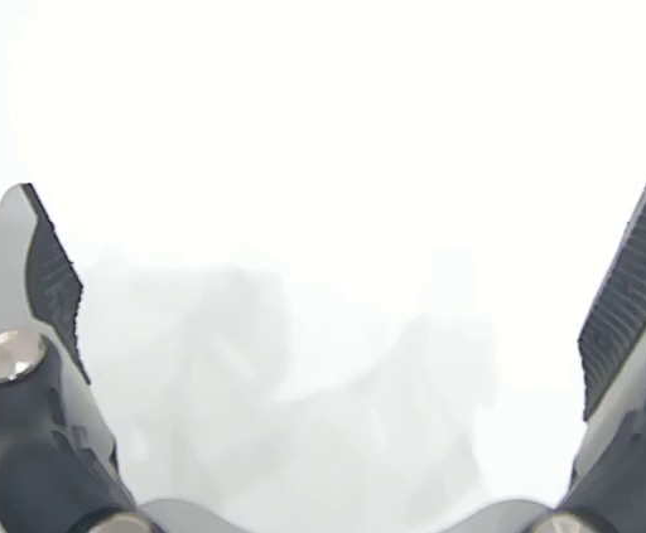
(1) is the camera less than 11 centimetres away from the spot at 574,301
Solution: no
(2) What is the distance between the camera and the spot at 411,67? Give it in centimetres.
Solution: It's 22.7 centimetres away.
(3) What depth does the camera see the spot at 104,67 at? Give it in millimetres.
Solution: The depth is 218 millimetres.
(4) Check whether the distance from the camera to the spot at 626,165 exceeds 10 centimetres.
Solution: yes
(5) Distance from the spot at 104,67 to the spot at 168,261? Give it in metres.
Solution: The distance is about 0.077 metres.
